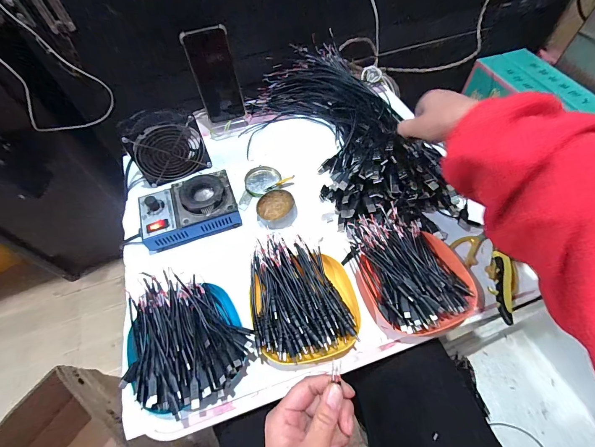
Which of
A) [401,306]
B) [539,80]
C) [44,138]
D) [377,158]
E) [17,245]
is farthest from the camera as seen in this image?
[17,245]

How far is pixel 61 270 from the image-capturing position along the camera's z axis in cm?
97.8

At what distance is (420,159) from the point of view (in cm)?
47.0

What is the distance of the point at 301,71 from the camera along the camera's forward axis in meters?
0.659

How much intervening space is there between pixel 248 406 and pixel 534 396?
802 mm

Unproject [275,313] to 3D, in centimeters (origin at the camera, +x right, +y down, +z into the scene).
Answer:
(-2.8, 11.2, 37.6)

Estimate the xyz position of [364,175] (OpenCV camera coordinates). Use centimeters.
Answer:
(10.3, -7.3, 45.9)

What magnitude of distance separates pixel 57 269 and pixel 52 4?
0.807 metres

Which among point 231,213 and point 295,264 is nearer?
point 295,264

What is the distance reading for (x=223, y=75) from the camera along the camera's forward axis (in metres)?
0.568

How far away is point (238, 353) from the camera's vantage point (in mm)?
360

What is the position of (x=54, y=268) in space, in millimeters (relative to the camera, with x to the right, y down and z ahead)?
(-779, 143, 965)

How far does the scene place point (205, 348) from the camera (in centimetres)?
36.1

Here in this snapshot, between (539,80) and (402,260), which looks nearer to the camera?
(402,260)

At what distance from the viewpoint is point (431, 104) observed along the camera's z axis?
0.366m

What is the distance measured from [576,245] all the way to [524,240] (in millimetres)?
42

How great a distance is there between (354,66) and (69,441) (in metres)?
1.140

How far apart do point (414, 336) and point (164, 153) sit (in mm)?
483

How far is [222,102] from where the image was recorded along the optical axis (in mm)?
596

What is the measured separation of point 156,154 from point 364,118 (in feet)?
1.266

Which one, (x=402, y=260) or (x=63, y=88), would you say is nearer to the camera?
(x=402, y=260)

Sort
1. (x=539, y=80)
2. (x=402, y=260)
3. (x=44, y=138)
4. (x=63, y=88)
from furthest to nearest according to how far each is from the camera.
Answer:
1. (x=539, y=80)
2. (x=44, y=138)
3. (x=63, y=88)
4. (x=402, y=260)

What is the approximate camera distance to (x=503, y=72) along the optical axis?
30.75 inches
